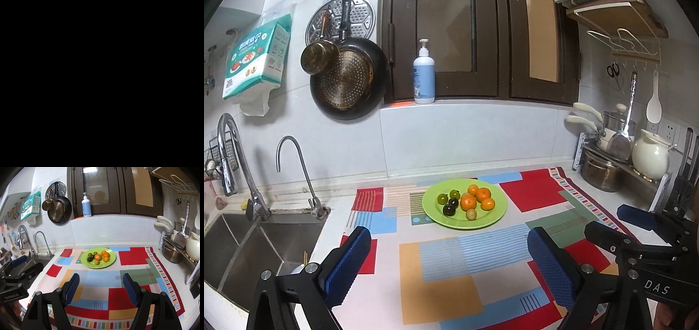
Find the distance between the point at column 50, row 249 and the camera. [meters] Reply in plain English.
The camera is 0.623 metres from the point at column 50, row 249.
Find the distance between the green plate located at column 110, row 262 and the camera. [meters] Reply in plain English.
The camera is 0.420 metres from the green plate located at column 110, row 262.
Find the distance between the point at column 141, row 243 and the camera. [meters] Reply in plain English.
The camera is 0.528 metres from the point at column 141, row 243.
Find the distance between the small tan fruit located at column 96, row 263 and the camera. [meters] Reply in plain English.
The camera is 0.422 metres from the small tan fruit located at column 96, row 263.
Find the distance between the point at column 75, row 308 and the camera. [meters] Reply in plain English.
The camera is 0.220 metres from the point at column 75, row 308.
Find the distance between the point at column 120, row 216 and the camera. [meters] Reply in plain English.
The camera is 0.460 metres from the point at column 120, row 216.
Quick check: how far is the point at column 141, row 243 from the small tan fruit located at column 96, row 263 (meters)? Reply in plain English.
My estimate is 0.374 metres.
